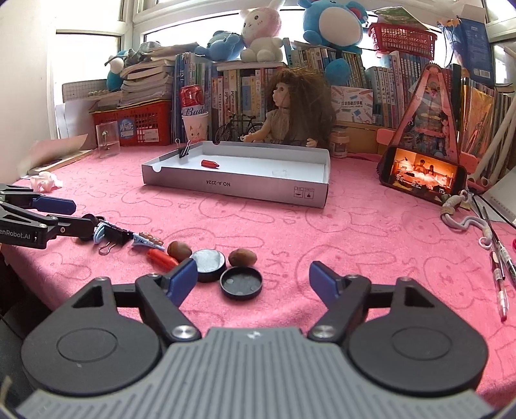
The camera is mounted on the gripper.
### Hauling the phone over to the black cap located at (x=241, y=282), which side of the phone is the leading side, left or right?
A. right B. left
B. left

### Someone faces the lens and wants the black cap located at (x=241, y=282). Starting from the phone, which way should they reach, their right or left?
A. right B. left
A. right

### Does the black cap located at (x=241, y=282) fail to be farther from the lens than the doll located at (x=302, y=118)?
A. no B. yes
B. yes

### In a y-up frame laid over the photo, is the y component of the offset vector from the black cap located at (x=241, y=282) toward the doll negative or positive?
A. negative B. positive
B. positive

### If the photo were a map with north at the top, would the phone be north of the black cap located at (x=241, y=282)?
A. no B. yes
B. yes

